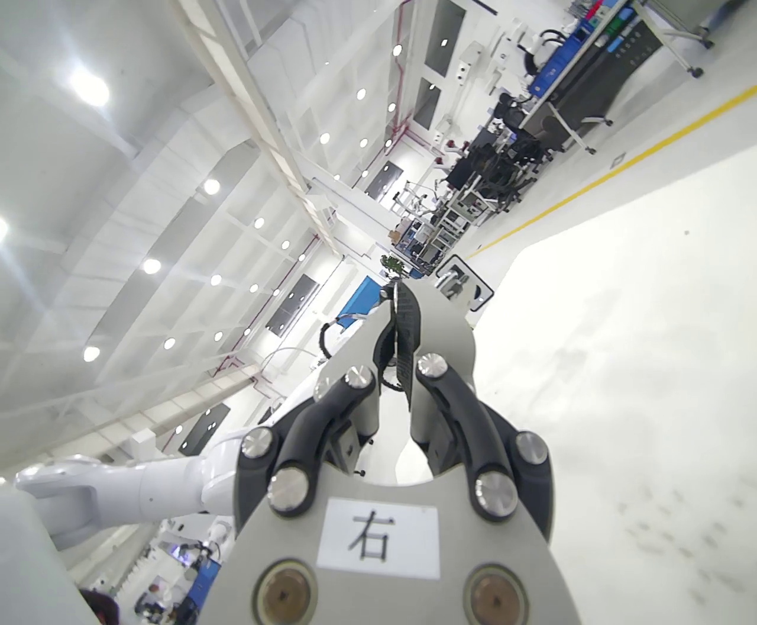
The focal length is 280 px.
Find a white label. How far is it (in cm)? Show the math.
Position in the image: (366, 537)
Opposite edges: (322, 532), (439, 544)
Span in pixels = √((439 − 322)² + (544 − 532)²) = 118 px
Actual span ≈ 2.2 cm
Depth = focal length × actual span ÷ span in pixels = 280 × 2.2 ÷ 118 = 5.2 cm
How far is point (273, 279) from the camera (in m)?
6.344
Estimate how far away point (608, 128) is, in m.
2.629
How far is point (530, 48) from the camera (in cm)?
311.7
